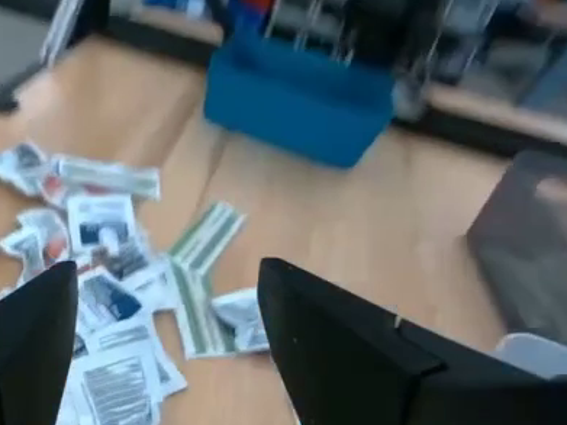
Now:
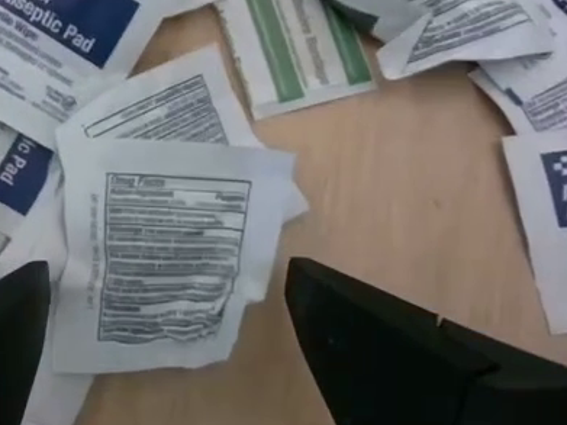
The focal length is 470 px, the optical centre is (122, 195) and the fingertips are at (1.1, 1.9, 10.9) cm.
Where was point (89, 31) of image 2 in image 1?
[121, 308]
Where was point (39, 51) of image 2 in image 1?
[100, 312]
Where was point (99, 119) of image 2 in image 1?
[106, 335]
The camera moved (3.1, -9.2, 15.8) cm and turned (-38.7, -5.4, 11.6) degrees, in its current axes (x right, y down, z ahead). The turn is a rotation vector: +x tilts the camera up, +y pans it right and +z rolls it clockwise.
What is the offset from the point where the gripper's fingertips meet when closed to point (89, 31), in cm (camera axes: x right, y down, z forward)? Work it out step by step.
Same point in image 1: (121, 308)
Lens distortion: small
Corrected for the turn = (121, 308) rotated by (38.7, 5.4, -11.6) degrees = (158, -32)
Parallax in x = 158 - 89 = 69 px
Pixels from centre = 158 - 122 = 36 px
Depth = (focal length * move right - pixels from centre * move ahead) / parallax = (470 * 3.1 - 36 * 15.8) / 69 = (1457 - 568.8) / 69 = 888.2 / 69 = 12.9 cm
Right of the camera = (x - centre x) * depth / focal length = (89 - 122) * 12.9 / 470 = -0.9 cm
Down from the camera = (y - centre y) * depth / focal length = (31 - 195) * 12.9 / 470 = -4.5 cm
Offset = (right, down, depth) - fingertips = (-0.9, -4.5, 12.9) - (1.1, 1.9, 10.9) = (-2.0, -6.4, 2.0) cm
Between the fingers? no
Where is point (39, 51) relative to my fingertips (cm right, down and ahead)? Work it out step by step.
Same point in image 1: (100, 312)
Lens distortion: small
Corrected for the turn = (100, 312) rotated by (38.7, 5.4, -11.6) degrees = (137, -22)
Parallax in x = 137 - 39 = 98 px
Pixels from centre = 137 - 122 = 15 px
Depth = (focal length * move right - pixels from centre * move ahead) / parallax = (470 * 3.1 - 15 * 15.8) / 98 = (1457 - 237) / 98 = 1220 / 98 = 12.4 cm
Right of the camera = (x - centre x) * depth / focal length = (39 - 122) * 12.4 / 470 = -2.2 cm
Down from the camera = (y - centre y) * depth / focal length = (51 - 195) * 12.4 / 470 = -3.8 cm
Offset = (right, down, depth) - fingertips = (-2.2, -3.8, 12.4) - (1.1, 1.9, 10.9) = (-3.3, -5.7, 1.5) cm
Between the fingers? no
